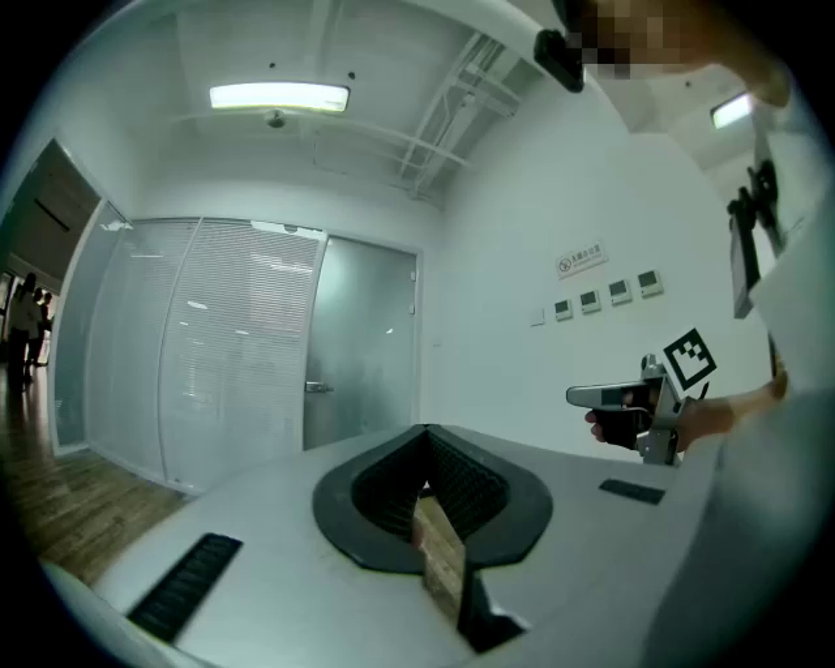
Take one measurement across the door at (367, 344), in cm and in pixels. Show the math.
Physical span ≈ 87.9 cm
Edges: (308, 341), (415, 347)
Span in pixels = √((415 − 308)² + (347 − 341)²) = 107 px
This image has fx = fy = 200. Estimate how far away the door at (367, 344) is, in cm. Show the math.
Distance = focal length × physical span / span in pixels = 200 × 87.9 / 107 = 164.3 cm
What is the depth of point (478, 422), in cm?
120.2
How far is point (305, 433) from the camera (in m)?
1.231
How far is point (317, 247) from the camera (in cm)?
147.8
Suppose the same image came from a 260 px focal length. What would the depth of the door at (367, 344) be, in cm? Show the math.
Distance = focal length × physical span / span in pixels = 260 × 87.9 / 107 = 213.6 cm
